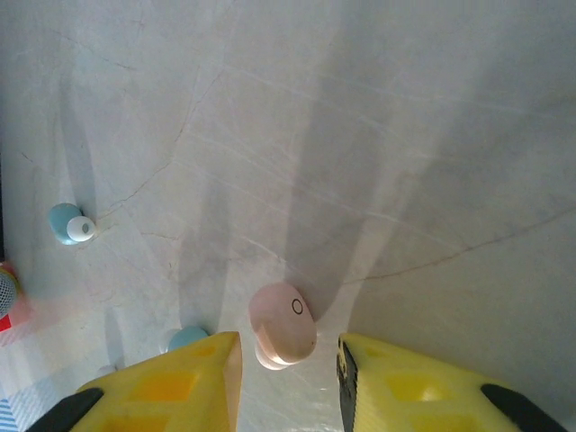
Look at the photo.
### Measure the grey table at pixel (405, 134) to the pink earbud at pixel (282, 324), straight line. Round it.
That's roughly 6 centimetres.

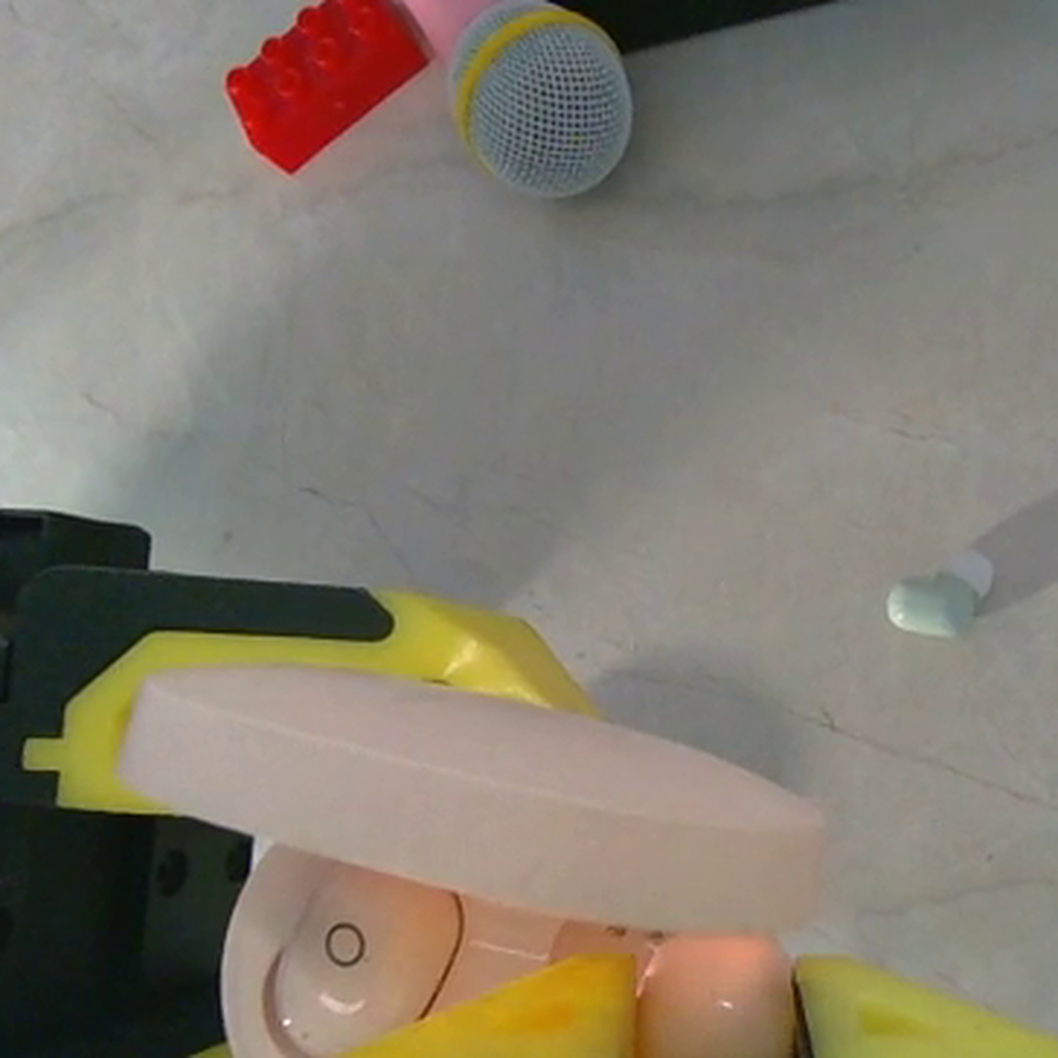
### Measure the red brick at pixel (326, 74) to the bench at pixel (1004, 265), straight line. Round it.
That's roughly 23 centimetres.

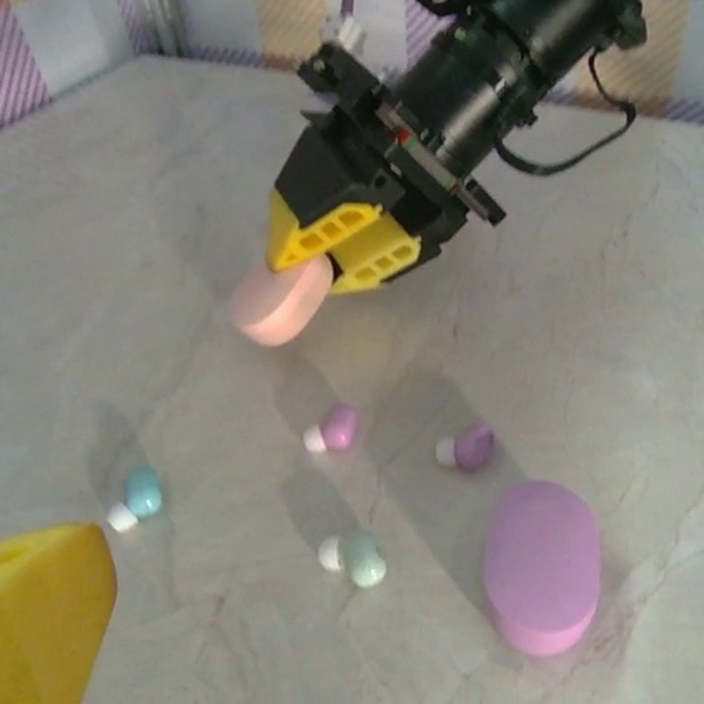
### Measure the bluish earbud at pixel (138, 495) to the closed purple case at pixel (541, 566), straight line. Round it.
That's roughly 16 centimetres.

